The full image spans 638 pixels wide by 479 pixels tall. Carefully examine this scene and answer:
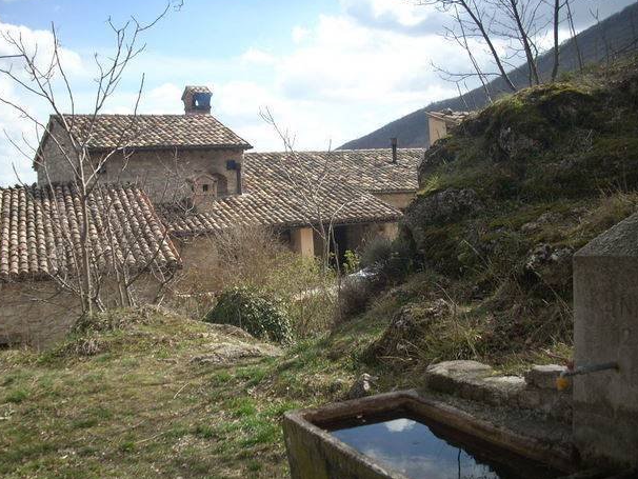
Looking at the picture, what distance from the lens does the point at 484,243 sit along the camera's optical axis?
7.11 metres

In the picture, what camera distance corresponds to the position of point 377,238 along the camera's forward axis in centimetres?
1125

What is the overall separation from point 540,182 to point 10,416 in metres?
6.83

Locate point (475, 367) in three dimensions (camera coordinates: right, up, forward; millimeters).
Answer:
(1108, -910, 4381)

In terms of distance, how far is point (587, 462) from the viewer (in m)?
2.96

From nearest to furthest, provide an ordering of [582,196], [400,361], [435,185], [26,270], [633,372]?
[633,372], [400,361], [582,196], [435,185], [26,270]

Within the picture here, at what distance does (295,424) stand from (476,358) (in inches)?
73.3

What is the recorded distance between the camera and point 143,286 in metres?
14.6

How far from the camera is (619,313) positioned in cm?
278

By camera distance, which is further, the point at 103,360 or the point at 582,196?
the point at 103,360

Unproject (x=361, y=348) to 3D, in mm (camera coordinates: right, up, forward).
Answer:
(463, -1190, 6730)

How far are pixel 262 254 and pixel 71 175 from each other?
29.1 feet

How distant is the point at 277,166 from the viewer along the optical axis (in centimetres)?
2541

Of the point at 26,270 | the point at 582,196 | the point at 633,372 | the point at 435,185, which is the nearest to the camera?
the point at 633,372

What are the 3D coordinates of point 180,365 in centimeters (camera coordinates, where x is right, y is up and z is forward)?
(-195, -178, 873)

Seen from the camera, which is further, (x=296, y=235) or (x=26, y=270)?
(x=296, y=235)

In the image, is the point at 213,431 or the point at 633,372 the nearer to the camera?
the point at 633,372

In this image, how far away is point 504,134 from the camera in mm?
8597

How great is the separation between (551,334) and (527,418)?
1.57 metres

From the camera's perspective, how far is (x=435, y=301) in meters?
6.22

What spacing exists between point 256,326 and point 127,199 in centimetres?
777

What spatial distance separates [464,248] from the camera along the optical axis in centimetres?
741

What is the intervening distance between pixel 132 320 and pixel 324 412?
24.7 ft
